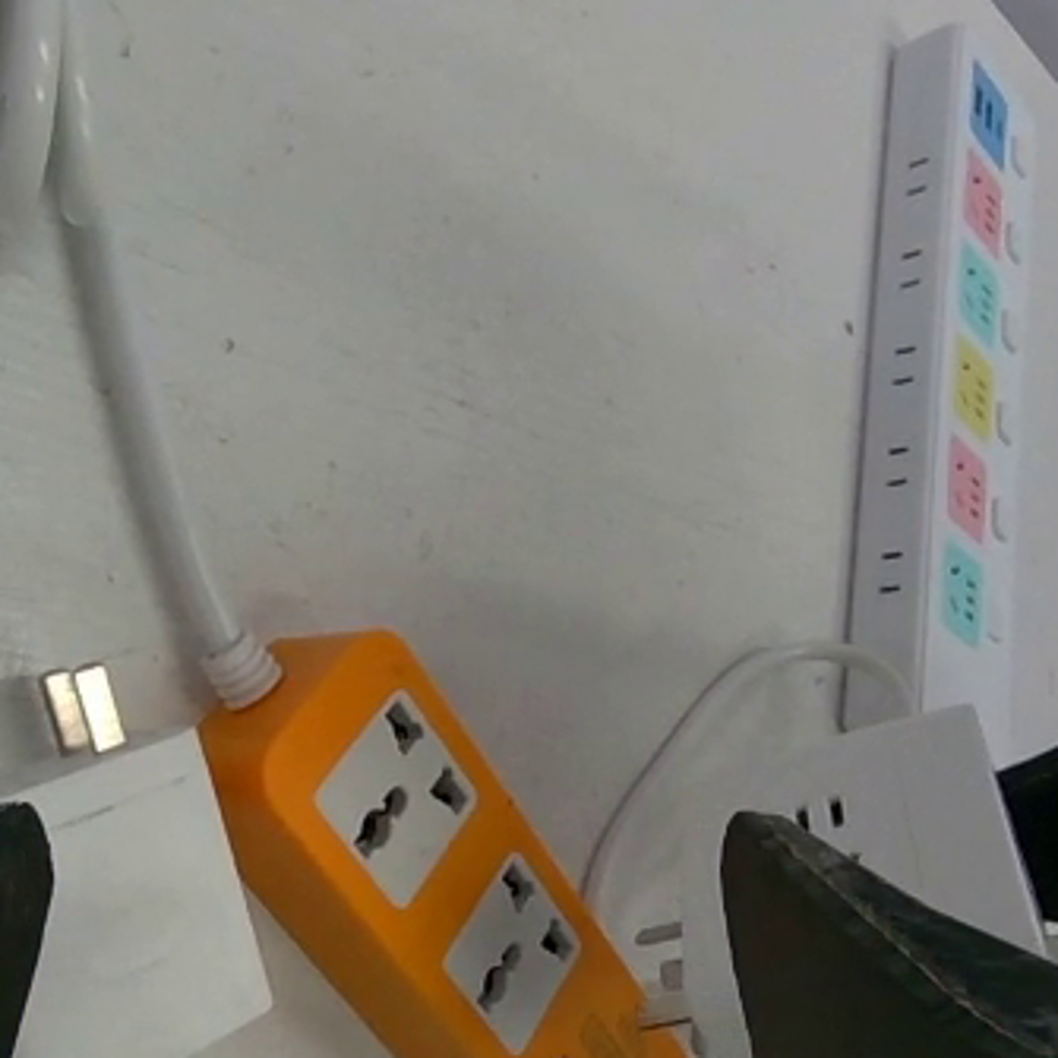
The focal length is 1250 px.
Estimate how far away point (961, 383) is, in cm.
47.0
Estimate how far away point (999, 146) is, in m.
0.512
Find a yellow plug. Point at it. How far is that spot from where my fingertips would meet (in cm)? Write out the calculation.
Where the fingertips would meet: pixel (380, 840), depth ≈ 14.9 cm
Yellow plug: pixel (380, 838), depth ≈ 25.6 cm
Ahead = object depth - fingertip depth = 25.6 - 14.9 = 10.7 cm
Right of the fingertips ≈ -0.4 cm
Down from the fingertips ≈ 1.2 cm
Distance = √(ahead² + right² + down²) = √(10.7² + (-0.4)² + 1.2²) = 10.8 cm
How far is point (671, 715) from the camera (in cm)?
37.8
